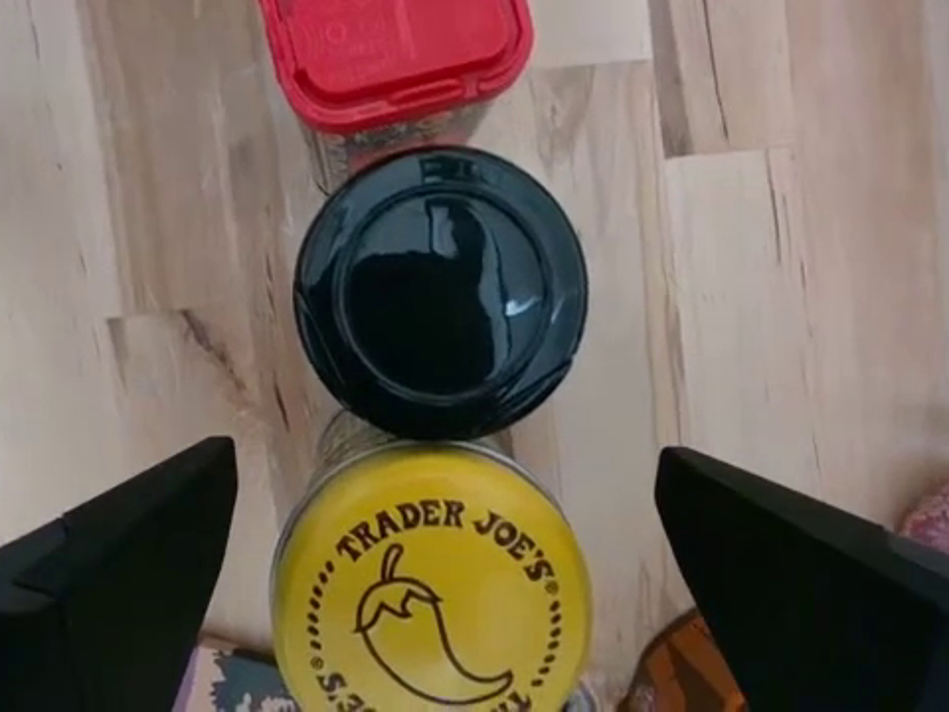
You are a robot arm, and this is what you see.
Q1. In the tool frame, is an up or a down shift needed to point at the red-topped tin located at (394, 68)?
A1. In gripper coordinates, pointing straight at the red-topped tin located at (394, 68) requires the gripper to move up.

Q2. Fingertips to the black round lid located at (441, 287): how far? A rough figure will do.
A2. About 3 centimetres from the black round lid located at (441, 287).

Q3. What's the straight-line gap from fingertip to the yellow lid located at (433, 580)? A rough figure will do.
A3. About 2 centimetres straight-line.

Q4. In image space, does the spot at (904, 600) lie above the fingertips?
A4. No.

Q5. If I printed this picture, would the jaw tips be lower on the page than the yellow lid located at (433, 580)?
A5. No.

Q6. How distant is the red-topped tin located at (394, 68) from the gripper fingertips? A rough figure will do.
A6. 7 centimetres in a straight line.

